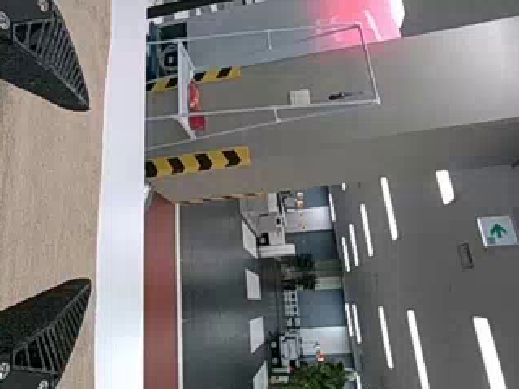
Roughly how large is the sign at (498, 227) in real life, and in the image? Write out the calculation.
Actual size ≈ 21.9 cm
Endpoints: (498, 215), (500, 245)
Size in the image = √((500 − 498)² + (245 − 215)²) = 30 px
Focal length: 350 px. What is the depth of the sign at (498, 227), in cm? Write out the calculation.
Depth = focal length × actual size ÷ size in the image = 350 × 21.9 ÷ 30 = 255.5 cm
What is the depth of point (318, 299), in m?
13.341
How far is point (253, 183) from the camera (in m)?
2.684
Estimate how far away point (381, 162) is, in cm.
244.9
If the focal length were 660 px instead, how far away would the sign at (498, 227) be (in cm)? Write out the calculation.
Depth = focal length × actual size ÷ size in the image = 660 × 21.9 ÷ 30 = 481.8 cm
